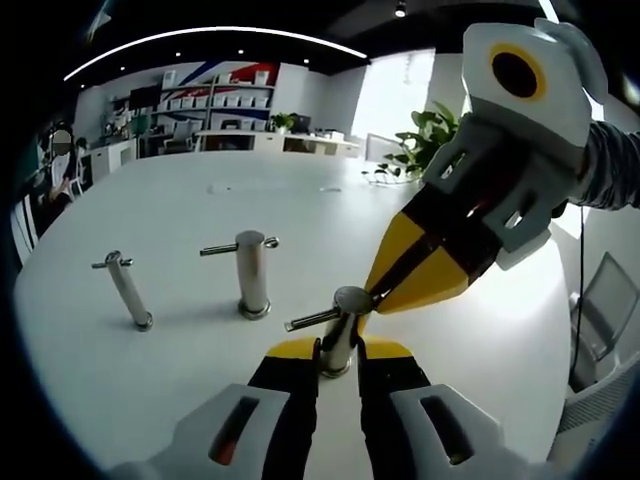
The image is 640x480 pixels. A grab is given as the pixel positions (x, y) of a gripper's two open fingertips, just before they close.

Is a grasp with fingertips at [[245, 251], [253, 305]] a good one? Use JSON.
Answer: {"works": true}

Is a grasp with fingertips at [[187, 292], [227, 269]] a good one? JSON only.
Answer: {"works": false, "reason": "finger_hits_object"}

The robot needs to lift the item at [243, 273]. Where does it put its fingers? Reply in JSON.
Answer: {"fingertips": [[186, 279], [299, 274]]}

